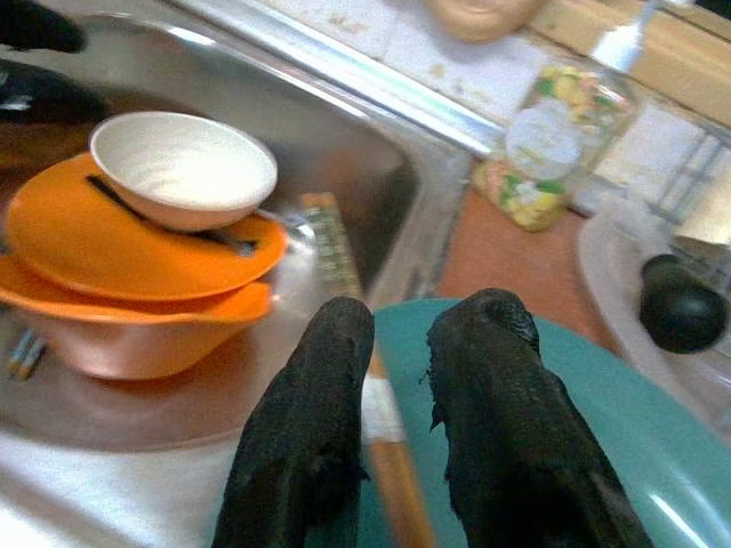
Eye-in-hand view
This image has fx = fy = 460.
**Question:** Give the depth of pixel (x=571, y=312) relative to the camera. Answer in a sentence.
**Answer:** The distance between the lens and pixel (x=571, y=312) is 319 millimetres.

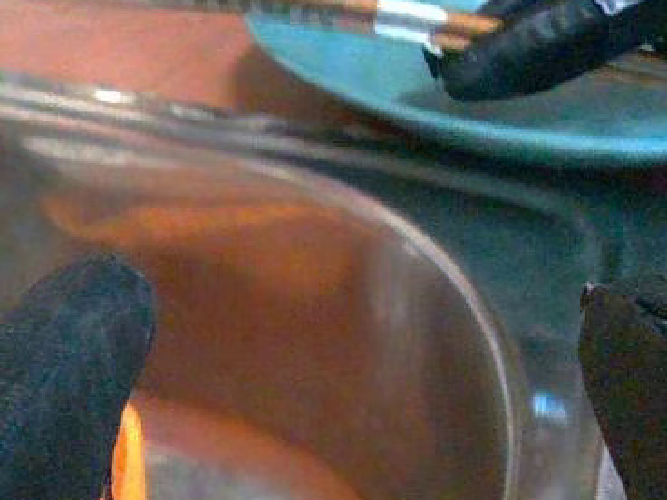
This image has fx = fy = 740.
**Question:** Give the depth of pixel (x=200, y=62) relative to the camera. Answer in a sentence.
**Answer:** The distance between the lens and pixel (x=200, y=62) is 337 millimetres.

